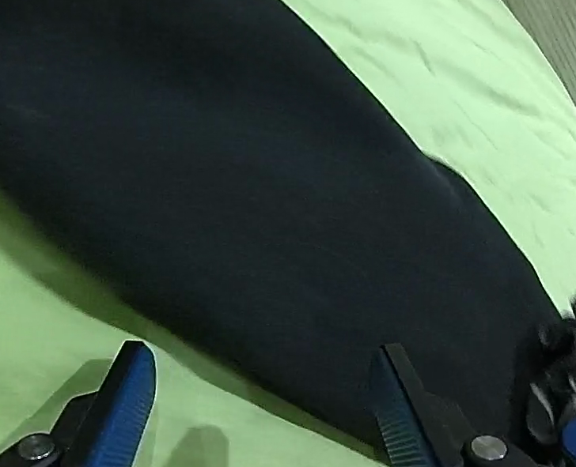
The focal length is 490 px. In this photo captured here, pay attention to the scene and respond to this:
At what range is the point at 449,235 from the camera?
24.1 centimetres

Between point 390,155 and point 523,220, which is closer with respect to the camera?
point 390,155

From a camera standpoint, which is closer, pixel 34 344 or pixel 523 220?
pixel 34 344

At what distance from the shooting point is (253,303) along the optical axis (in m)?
0.157

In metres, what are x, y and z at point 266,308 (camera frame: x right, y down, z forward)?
(-0.007, 0.025, 0.160)

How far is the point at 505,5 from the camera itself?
535 millimetres

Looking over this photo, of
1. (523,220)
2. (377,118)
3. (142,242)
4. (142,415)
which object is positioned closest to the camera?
(142,415)

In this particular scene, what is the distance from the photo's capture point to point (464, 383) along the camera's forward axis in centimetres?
22.0

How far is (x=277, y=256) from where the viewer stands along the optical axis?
0.553ft

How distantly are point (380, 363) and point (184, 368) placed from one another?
64 mm

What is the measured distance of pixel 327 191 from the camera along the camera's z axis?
0.192 m

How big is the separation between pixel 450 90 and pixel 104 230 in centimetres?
28.8

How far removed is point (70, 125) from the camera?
0.128 metres

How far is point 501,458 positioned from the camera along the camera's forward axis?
7.2 cm

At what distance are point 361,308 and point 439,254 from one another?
0.213 feet

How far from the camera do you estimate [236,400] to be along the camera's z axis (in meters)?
0.151

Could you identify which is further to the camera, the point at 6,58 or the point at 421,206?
the point at 421,206

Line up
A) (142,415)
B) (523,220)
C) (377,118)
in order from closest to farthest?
(142,415) → (377,118) → (523,220)

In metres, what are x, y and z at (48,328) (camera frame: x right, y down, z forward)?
(-0.065, 0.026, 0.119)

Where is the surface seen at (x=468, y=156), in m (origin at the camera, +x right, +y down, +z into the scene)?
(0.129, -0.054, 0.327)

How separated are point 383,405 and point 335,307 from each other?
7.5cm

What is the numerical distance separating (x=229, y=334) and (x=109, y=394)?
63mm

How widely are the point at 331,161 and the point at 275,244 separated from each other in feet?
0.159
